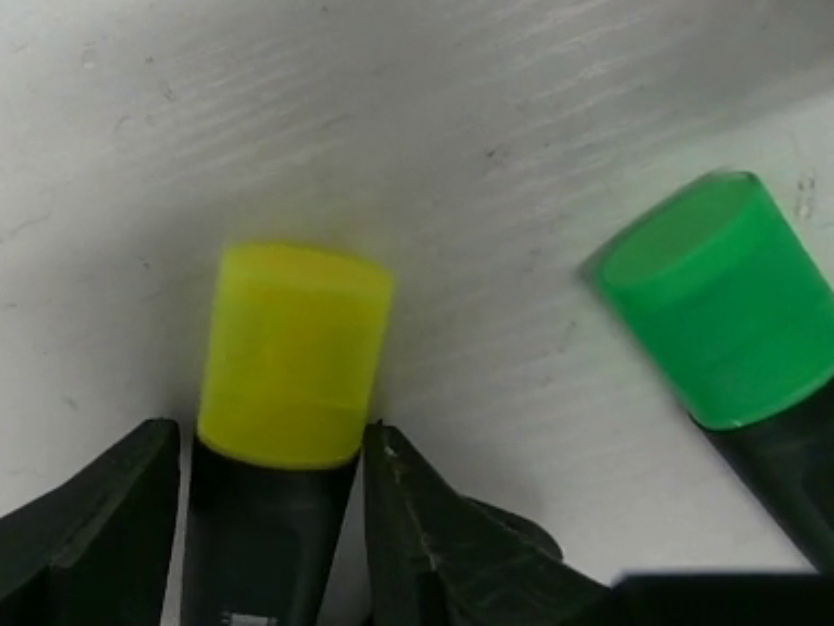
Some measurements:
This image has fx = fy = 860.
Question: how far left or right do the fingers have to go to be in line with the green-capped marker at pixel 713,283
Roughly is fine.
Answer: 63 mm right

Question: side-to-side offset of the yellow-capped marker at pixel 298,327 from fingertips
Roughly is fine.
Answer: 5 mm right

